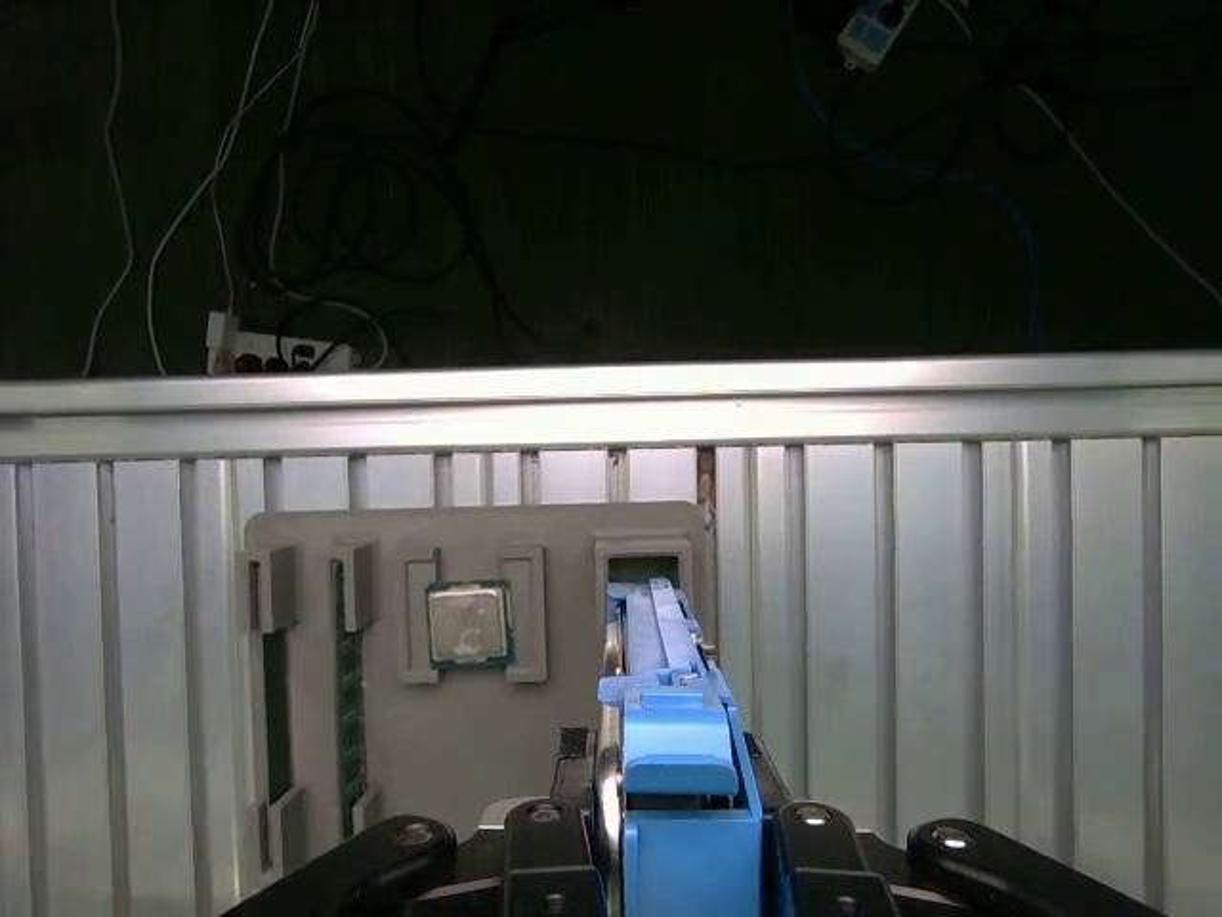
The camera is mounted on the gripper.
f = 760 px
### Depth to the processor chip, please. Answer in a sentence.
Its depth is about 32.5 cm.

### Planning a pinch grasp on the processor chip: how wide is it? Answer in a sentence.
It measures about 3.6 cm.

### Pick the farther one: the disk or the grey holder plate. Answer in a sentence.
The grey holder plate is more distant.

